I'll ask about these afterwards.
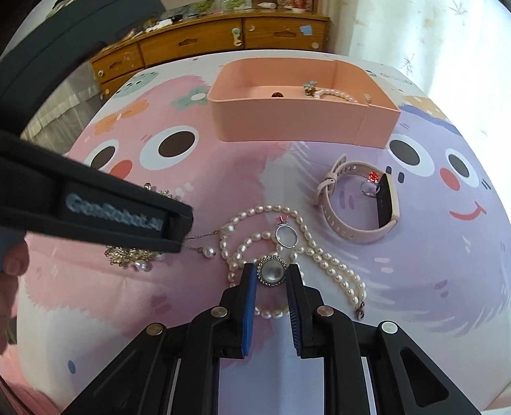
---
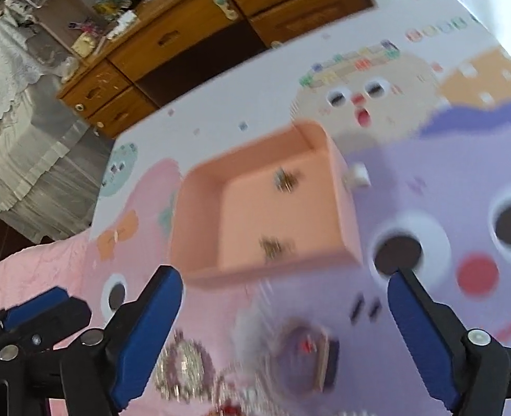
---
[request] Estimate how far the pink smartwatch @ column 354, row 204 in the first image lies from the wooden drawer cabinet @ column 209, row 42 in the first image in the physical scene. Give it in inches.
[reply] ~38.9 inches.
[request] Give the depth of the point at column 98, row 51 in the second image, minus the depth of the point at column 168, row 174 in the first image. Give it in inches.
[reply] 35.4 inches.
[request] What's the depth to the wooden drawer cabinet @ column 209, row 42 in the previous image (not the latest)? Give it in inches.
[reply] ~29.0 inches.
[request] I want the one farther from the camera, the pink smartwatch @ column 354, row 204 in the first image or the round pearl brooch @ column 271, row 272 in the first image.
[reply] The pink smartwatch.
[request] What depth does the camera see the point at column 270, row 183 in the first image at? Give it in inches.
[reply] ~6.5 inches.
